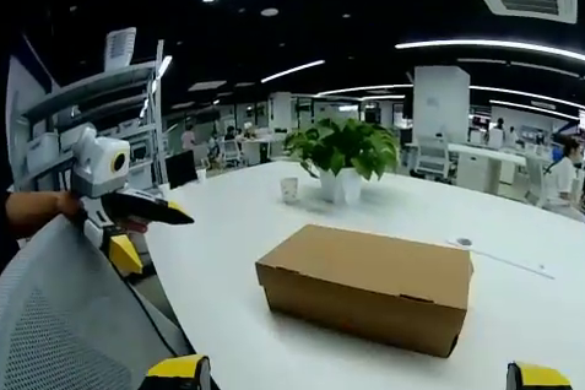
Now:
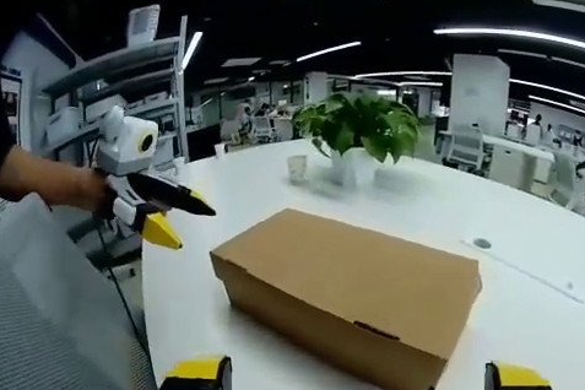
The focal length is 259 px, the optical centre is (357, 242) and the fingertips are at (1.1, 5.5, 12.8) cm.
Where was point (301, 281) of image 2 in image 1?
[344, 274]
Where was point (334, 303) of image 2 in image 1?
[377, 286]
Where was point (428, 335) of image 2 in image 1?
[450, 298]
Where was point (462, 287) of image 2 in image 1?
[462, 269]
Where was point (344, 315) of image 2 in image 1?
[388, 292]
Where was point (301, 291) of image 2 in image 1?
[349, 281]
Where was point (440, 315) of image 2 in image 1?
[454, 286]
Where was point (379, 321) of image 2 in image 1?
[414, 293]
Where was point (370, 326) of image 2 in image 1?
[411, 296]
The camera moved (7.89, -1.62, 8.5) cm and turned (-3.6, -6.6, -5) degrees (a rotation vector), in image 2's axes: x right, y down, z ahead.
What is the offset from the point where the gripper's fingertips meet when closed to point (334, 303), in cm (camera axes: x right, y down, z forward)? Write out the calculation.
Same point in image 1: (377, 286)
Lens distortion: small
Without the rotation = (377, 286) rotated by (3.6, 6.6, 5) degrees = (404, 273)
Disparity in x = 404 - 334 = 70 px
Pixels from centre = 404 - 357 = 47 px
Depth = (focal length · move right - pixels from centre · move ahead) / disparity = (259 · 7.89 - 47 · 8.5) / 70 = (2043.51 - 399.5) / 70 = 1644.01 / 70 = 23.5 cm
Right of the camera ≈ -2.2 cm
Down from the camera ≈ 5.7 cm
Offset = (right, down, depth) - fingertips = (-2.2, 5.7, 23.5) - (1.1, 5.5, 12.8) = (-3.3, 0.2, 10.7) cm
Between the fingers? no
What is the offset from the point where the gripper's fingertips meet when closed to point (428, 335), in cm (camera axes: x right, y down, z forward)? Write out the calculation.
Same point in image 1: (450, 298)
Lens distortion: small
Without the rotation = (450, 298) rotated by (3.6, 6.6, 5) degrees = (479, 293)
Disparity in x = 479 - 428 = 51 px
Pixels from centre = 479 - 357 = 122 px
Depth = (focal length · move right - pixels from centre · move ahead) / disparity = (259 · 7.89 - 122 · 8.5) / 51 = (2043.51 - 1037) / 51 = 1006.51 / 51 = 19.7 cm
Right of the camera ≈ 5.7 cm
Down from the camera ≈ 7.6 cm
Offset = (right, down, depth) - fingertips = (5.7, 7.6, 19.7) - (1.1, 5.5, 12.8) = (4.6, 2.1, 6.9) cm
Between the fingers? no
